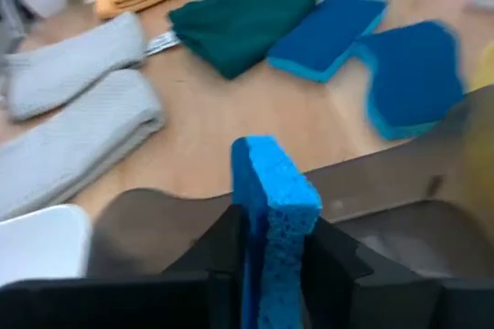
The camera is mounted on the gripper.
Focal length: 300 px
Question: From the wrist camera view, is the green cloth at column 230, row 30 on the gripper's left side?
Answer: yes

Question: how far to the blue sponge at column 274, row 193 from the fingertips
Answer: Close to 3.1 centimetres.

Question: how far is the green cloth in front of gripper along the direction its pointing
Answer: About 23.5 centimetres along the axis.

Question: In the wrist image, what vertical offset does the green cloth have from the end effector's pointing axis?
Answer: That's 8.0 centimetres up, gripper frame.

